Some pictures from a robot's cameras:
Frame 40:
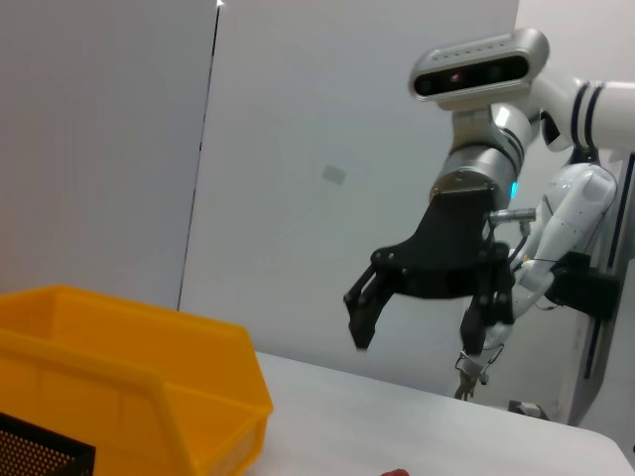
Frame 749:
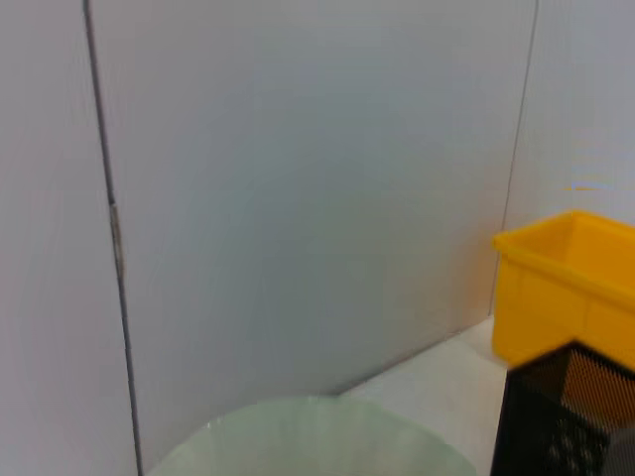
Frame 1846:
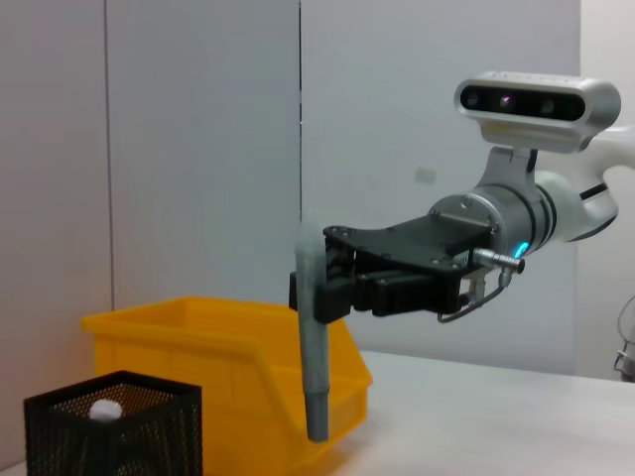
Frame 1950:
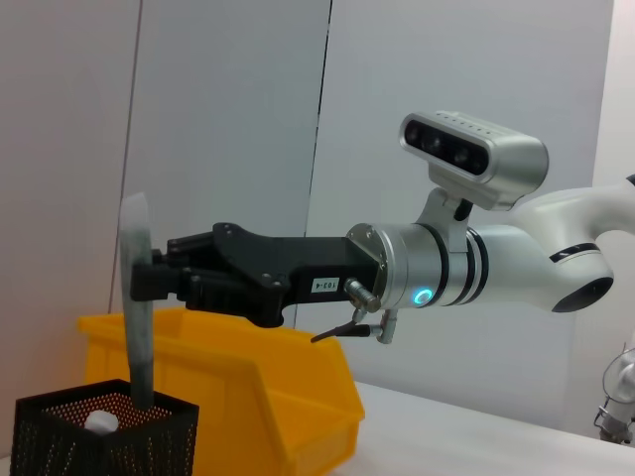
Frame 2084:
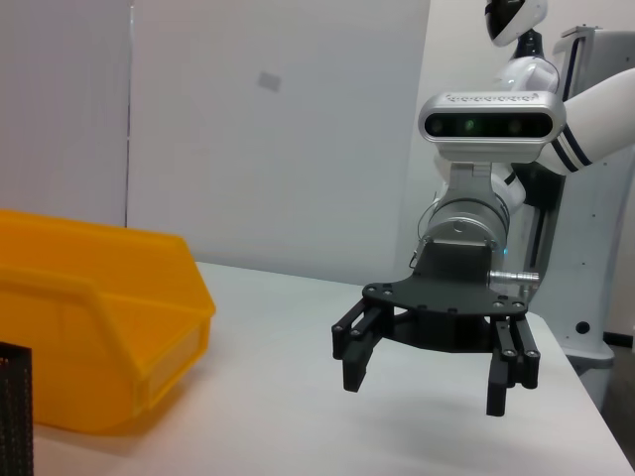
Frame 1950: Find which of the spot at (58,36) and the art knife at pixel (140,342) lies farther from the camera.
The spot at (58,36)

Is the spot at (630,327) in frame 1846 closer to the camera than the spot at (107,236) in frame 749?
Nope

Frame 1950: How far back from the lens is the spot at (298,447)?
442 mm

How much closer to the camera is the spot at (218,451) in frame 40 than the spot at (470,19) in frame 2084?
1839 mm

